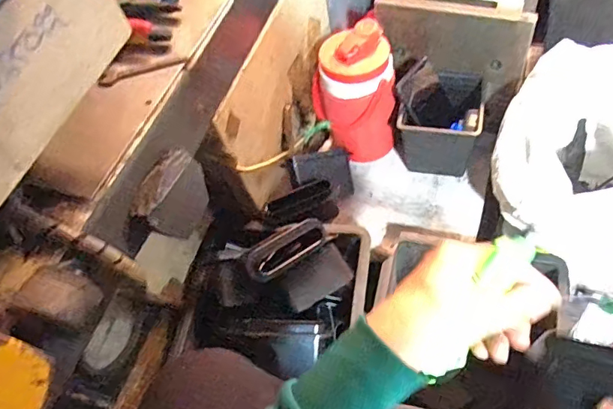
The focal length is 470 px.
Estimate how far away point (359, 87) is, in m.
0.718
